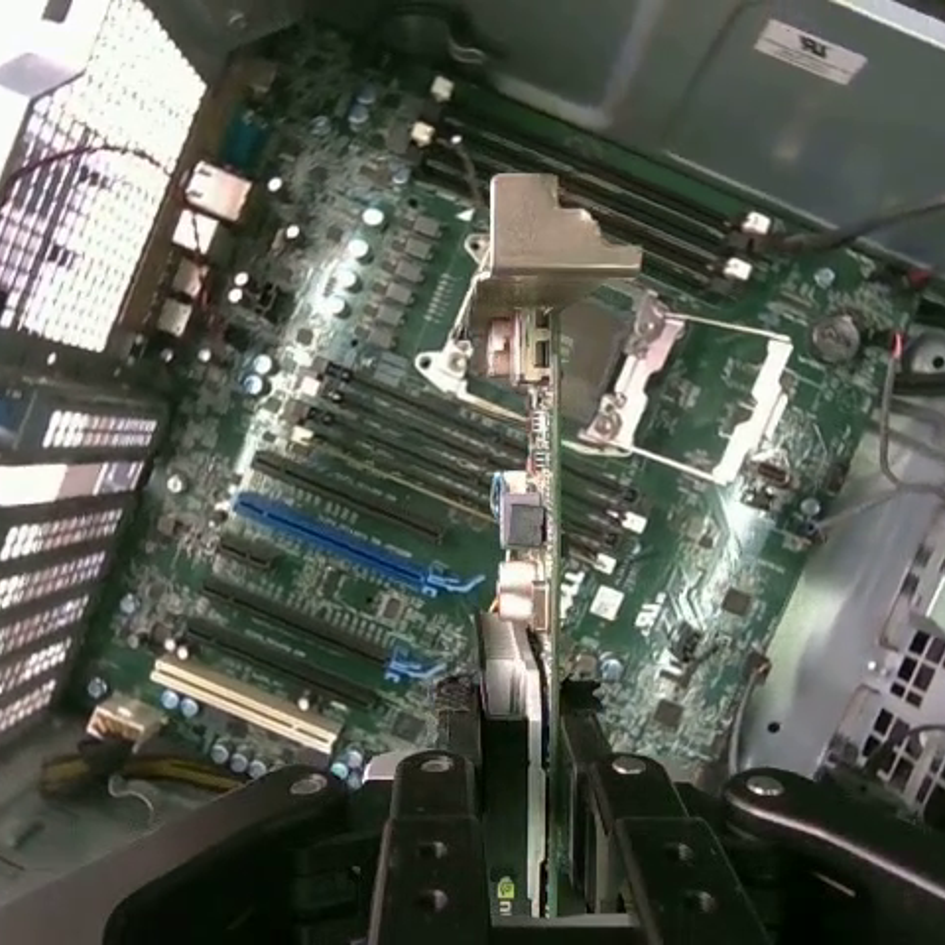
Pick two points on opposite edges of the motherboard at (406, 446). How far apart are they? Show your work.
Actual size ~ 30.3 cm
Edges: (141, 352), (794, 585)
Apparent size = sqrt((794 - 141)**2 + (585 - 352)**2) = 693 px
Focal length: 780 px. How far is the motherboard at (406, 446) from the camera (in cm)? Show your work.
Depth = focal length * actual size / apparent size = 780 * 30.3 / 693 = 34.1 cm
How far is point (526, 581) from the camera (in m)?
0.156
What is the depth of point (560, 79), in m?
0.311
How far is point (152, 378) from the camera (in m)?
0.335
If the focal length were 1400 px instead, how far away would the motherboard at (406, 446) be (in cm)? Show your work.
Depth = focal length * actual size / apparent size = 1400 * 30.3 / 693 = 61.2 cm
